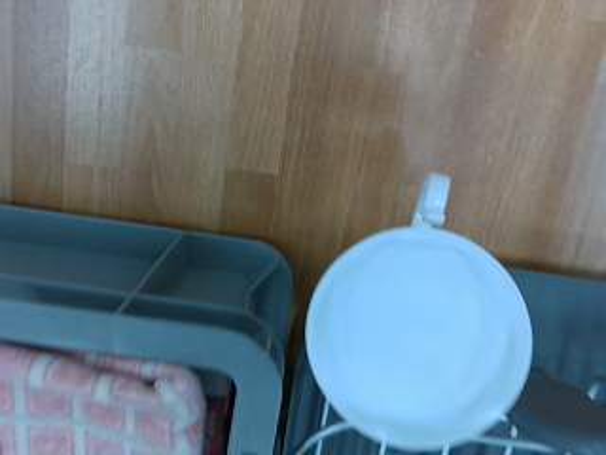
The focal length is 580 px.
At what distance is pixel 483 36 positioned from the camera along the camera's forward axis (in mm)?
278

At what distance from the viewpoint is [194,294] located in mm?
260

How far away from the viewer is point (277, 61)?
281mm

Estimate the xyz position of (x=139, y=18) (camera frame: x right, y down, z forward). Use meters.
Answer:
(-0.082, -0.098, 0.276)

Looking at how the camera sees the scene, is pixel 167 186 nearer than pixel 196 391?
No

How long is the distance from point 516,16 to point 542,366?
0.176m

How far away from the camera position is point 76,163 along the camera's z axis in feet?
0.969

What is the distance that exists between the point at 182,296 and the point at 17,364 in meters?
0.076

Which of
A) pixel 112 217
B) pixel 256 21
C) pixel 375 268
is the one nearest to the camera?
pixel 375 268

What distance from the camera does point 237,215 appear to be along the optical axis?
30.3 centimetres

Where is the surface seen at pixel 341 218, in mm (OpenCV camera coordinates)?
(15, -4, 304)

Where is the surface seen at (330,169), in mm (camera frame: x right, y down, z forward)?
(9, -29, 296)

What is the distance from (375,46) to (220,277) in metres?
0.136

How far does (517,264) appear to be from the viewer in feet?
1.018

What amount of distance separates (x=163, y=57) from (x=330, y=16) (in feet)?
0.271

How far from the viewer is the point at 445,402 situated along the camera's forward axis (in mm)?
173

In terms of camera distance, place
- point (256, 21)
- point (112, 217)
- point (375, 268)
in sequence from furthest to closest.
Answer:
point (112, 217), point (256, 21), point (375, 268)

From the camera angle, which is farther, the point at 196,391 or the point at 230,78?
the point at 230,78

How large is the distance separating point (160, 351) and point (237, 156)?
0.127 m

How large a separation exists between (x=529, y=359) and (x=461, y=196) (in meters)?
0.144

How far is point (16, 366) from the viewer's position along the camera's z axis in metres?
0.192

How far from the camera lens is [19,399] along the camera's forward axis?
0.730 feet

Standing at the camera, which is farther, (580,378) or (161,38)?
(580,378)
